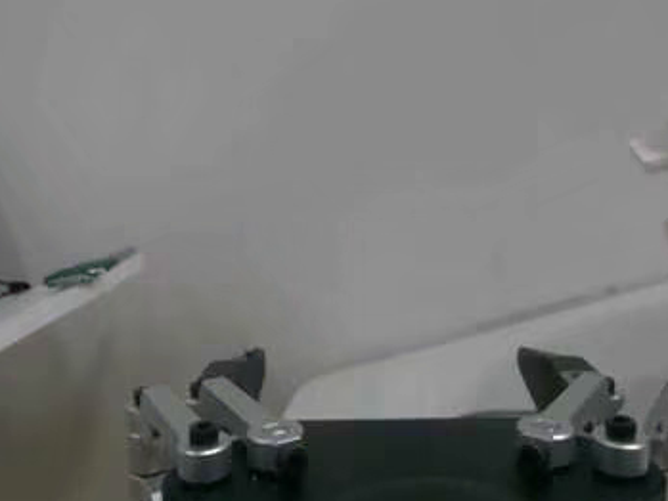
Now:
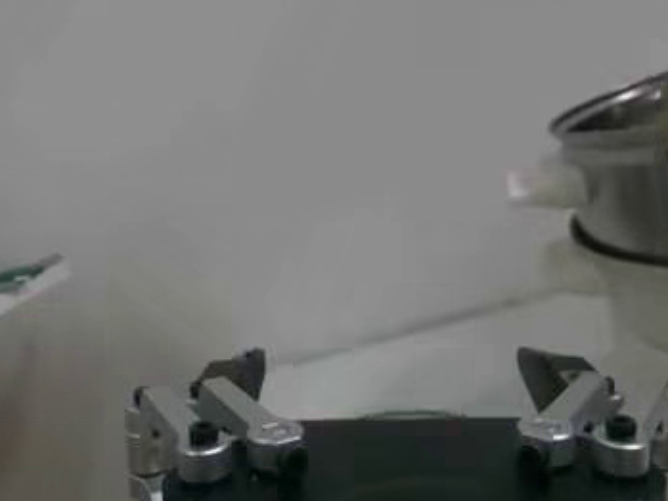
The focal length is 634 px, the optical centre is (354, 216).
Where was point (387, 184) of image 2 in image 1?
[471, 165]
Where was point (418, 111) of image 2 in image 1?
[504, 85]
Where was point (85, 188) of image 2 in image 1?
[155, 179]
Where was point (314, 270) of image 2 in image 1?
[394, 259]
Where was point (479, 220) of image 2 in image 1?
[573, 202]
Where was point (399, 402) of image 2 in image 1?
[495, 399]
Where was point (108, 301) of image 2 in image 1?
[180, 295]
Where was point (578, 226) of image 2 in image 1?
out of view
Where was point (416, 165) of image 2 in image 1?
[502, 143]
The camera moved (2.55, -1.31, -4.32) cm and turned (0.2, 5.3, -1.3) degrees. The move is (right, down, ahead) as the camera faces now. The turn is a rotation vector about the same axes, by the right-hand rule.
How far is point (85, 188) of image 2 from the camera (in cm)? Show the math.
Same point in image 1: (155, 179)
Lens distortion: small
Corrected for the turn = (155, 179) rotated by (-0.2, -5.3, 1.3) degrees = (89, 175)
Disparity in y = 175 − 188 = -13 px
Pixels from centre = 175 − 216 = -41 px
Depth = (focal length × move down − pixels from centre × move ahead) ÷ disparity = (634 × (-1.31) − (-41) × (-4.32)) ÷ (-13) = (-830.54 − 177.12) ÷ (-13) = -1007.66 ÷ (-13) = 77.5 cm
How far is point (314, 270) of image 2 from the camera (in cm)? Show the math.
Same point in image 1: (394, 259)
Lens distortion: small
Corrected for the turn = (394, 259) rotated by (-0.2, -5.3, 1.3) degrees = (334, 261)
Disparity in x = 334 − 314 = 20 px
Pixels from centre = 334 − 354 = -20 px
Depth = (focal length × move right − pixels from centre × move ahead) ÷ disparity = (634 × 2.55 − (-20) × (-4.32)) ÷ 20 = (1616.7 − 86.4) ÷ 20 = 1530.3 ÷ 20 = 76.5 cm
